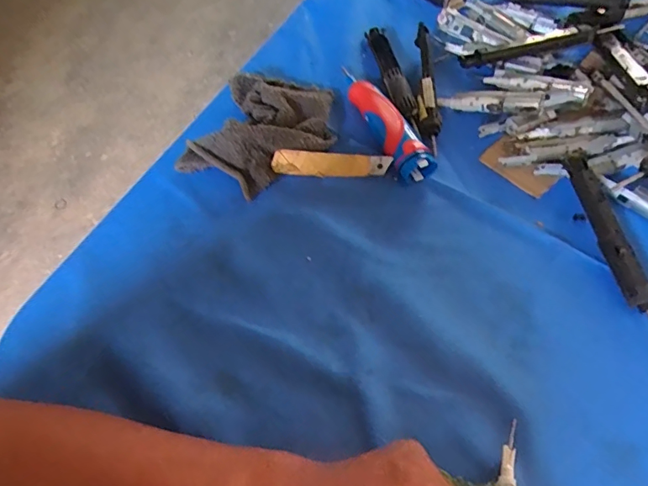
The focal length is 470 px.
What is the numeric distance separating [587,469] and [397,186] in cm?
26.1

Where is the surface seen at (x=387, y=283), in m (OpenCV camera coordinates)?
(0.053, 0.034, 0.389)

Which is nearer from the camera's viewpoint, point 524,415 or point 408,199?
point 524,415

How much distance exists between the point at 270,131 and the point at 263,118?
0.026m

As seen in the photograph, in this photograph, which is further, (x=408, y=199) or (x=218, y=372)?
(x=408, y=199)

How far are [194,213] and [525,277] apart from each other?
29.5cm

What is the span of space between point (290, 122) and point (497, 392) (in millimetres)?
302

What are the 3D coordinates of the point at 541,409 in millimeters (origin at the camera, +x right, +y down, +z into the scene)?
(154, 118, 331)

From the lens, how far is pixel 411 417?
0.337m

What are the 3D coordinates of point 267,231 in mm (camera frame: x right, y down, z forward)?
(-50, -10, 419)

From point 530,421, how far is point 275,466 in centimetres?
17.8

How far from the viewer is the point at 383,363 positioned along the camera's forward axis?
1.181ft

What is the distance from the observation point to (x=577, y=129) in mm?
429

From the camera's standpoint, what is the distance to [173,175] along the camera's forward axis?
0.457 m

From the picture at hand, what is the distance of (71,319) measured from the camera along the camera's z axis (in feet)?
1.341

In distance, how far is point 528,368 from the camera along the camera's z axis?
1.146 ft

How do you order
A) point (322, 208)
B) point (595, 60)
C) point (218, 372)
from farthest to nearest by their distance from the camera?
point (595, 60), point (322, 208), point (218, 372)

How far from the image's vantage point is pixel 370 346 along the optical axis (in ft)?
1.203

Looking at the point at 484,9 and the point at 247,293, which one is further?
the point at 484,9

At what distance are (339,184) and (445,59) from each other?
0.652 feet

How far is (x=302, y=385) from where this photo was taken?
1.158 feet

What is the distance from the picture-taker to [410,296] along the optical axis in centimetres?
38.4

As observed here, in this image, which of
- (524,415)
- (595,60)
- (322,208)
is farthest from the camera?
(595,60)
